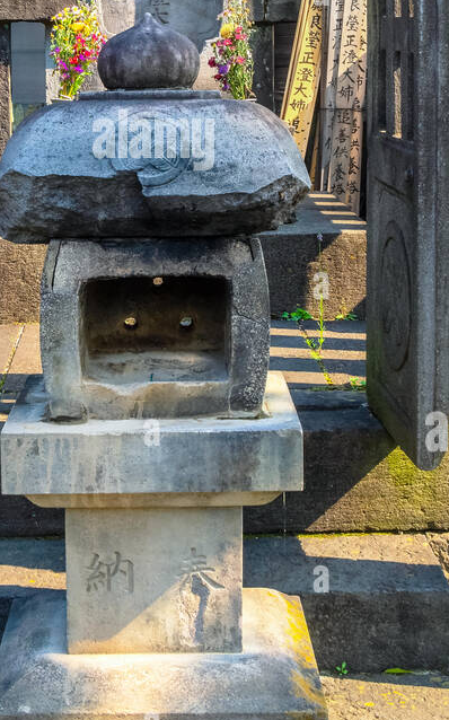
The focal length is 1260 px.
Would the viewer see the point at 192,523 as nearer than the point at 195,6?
Yes

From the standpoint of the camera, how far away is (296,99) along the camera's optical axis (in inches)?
305

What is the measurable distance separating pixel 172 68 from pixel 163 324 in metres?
0.77

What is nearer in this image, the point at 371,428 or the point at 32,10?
the point at 371,428

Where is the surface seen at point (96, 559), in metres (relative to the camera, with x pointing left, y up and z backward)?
(0.34, -0.53, -3.45)

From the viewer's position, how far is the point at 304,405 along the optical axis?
192 inches

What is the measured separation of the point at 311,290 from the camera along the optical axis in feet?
21.6

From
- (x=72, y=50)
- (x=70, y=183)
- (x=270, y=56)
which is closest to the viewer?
(x=70, y=183)

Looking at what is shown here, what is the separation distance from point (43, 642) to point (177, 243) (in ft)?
3.85

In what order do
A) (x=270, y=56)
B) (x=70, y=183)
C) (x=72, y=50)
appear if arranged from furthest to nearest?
(x=270, y=56), (x=72, y=50), (x=70, y=183)

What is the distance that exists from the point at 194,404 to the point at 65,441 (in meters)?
0.36

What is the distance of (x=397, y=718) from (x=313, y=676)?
52 cm

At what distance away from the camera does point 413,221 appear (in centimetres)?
407

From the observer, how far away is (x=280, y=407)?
137 inches

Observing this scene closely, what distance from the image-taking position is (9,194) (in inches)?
123

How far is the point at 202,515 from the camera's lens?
135 inches

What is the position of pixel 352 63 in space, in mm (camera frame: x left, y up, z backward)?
(-756, 1729, -7284)

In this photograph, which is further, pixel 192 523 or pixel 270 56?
pixel 270 56

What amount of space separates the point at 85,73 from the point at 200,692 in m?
3.51

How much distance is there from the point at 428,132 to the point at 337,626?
1574 mm

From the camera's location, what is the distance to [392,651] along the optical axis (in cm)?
416

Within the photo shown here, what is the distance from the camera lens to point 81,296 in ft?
10.8

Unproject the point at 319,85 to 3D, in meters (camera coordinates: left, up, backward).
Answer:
(-0.59, 1.69, -7.66)
